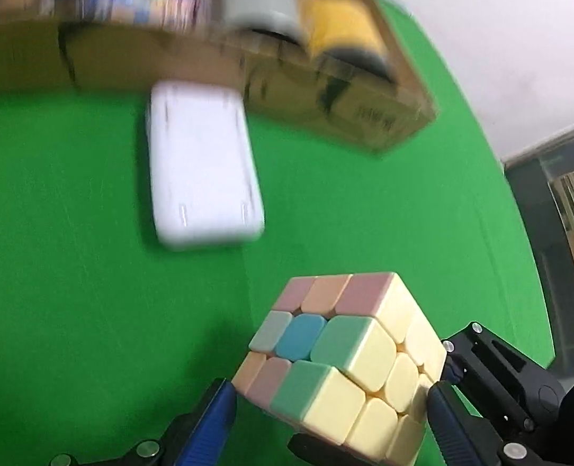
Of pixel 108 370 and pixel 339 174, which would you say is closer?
pixel 108 370

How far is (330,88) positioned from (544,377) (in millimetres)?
240

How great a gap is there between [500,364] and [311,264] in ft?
0.45

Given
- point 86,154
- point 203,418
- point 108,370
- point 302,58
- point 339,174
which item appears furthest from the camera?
point 339,174

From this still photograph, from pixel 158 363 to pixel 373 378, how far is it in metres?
0.11

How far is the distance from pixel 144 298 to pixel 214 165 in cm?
8.3

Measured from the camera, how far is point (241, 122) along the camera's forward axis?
208 millimetres

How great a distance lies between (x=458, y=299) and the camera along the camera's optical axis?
31.6cm

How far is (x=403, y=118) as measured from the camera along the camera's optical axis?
265 mm

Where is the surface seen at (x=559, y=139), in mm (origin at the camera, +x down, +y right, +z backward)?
(-796, 1873, -1654)

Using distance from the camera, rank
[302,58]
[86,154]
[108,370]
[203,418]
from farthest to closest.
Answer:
[302,58] > [86,154] > [108,370] > [203,418]

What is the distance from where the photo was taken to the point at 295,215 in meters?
0.23

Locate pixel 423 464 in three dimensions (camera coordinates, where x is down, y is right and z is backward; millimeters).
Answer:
(197, 115, -209)

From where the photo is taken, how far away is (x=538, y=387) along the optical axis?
122mm

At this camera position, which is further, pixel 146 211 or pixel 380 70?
pixel 380 70

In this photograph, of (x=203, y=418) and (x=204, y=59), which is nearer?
(x=203, y=418)

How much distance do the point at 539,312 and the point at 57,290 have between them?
28.10 inches

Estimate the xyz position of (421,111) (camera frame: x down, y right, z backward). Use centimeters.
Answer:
(-11.3, 11.4, -25.8)

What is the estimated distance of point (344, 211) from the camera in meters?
0.26

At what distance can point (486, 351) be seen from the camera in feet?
0.46

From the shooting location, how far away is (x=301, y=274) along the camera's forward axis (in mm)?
215

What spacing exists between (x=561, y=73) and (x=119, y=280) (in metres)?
2.08

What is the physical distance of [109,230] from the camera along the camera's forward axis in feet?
0.52
